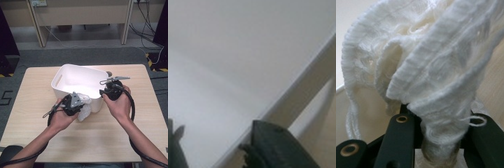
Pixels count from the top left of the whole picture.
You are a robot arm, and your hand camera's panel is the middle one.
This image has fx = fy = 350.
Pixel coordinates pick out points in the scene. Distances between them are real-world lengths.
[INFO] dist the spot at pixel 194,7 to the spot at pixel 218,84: 0.066 m
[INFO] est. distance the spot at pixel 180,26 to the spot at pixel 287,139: 0.237 m
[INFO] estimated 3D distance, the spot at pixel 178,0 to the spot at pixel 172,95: 0.079 m
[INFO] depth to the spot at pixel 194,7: 0.291 m
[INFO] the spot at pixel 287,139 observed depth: 0.091 m
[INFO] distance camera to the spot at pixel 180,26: 0.307 m
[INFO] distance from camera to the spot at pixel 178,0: 0.296 m
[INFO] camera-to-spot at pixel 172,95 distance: 0.291 m
